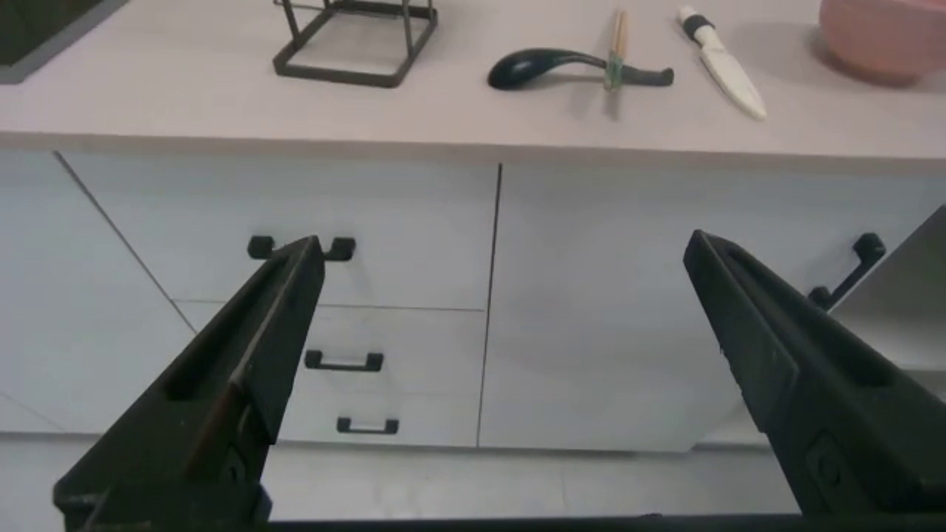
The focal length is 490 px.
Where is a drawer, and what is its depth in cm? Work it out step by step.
Position in the image: (188, 206)
Edge pixels: (116, 226), (492, 237)
Apparent size = √((492 − 116)² + (237 − 226)²) = 376 px
Actual size ≈ 36.1 cm
Depth = focal length × actual size / apparent size = 490 × 36.1 / 376 = 47.0 cm
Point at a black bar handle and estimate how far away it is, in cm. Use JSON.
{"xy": [868, 246], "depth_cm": 45.6}
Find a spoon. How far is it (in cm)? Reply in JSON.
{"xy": [523, 65], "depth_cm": 41.1}
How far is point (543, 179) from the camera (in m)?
0.41
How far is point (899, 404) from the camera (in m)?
0.07
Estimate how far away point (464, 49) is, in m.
0.47
